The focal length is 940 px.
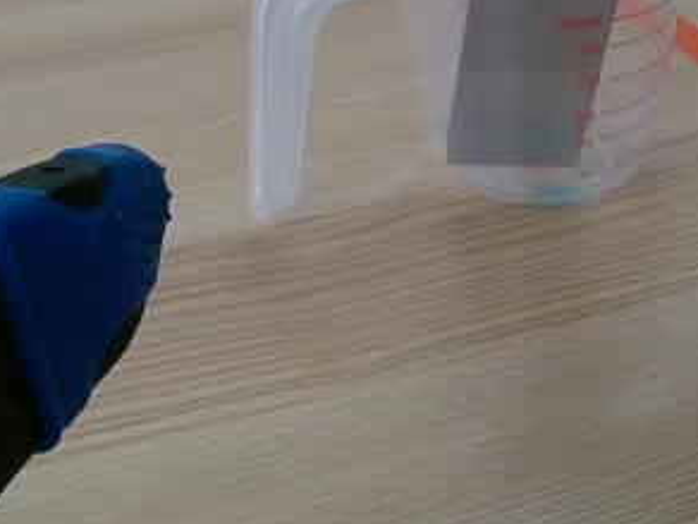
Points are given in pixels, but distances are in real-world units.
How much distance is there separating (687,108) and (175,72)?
0.214 metres

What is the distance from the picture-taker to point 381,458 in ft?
0.715

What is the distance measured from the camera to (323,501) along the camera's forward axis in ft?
0.690

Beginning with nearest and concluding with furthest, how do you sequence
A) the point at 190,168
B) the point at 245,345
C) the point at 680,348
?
1. the point at 680,348
2. the point at 245,345
3. the point at 190,168

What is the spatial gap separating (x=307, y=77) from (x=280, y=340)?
7.8 centimetres

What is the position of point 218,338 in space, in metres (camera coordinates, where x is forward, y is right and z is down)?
(0.260, -0.034, 0.020)

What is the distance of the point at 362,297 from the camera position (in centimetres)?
26.7

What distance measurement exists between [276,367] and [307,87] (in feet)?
0.280

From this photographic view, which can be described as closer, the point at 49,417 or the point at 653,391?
the point at 49,417

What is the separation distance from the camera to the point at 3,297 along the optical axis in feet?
0.299

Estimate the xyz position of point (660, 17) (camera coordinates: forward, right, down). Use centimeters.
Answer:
(26.1, 9.0, -7.1)

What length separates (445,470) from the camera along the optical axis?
0.212 metres

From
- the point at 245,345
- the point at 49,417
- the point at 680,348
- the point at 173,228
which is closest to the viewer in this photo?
the point at 49,417

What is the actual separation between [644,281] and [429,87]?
8.7 centimetres

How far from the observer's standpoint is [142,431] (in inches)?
9.23

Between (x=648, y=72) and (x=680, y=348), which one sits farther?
(x=648, y=72)

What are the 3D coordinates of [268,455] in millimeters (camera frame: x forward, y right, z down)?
(223, -18, 44)

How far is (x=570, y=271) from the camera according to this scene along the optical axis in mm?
265

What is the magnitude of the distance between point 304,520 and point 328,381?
43 mm

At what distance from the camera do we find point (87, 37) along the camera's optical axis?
1.502 ft

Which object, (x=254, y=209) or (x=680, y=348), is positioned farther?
(x=254, y=209)

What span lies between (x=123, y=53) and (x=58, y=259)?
1.170 feet

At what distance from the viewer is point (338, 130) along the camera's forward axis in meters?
0.352
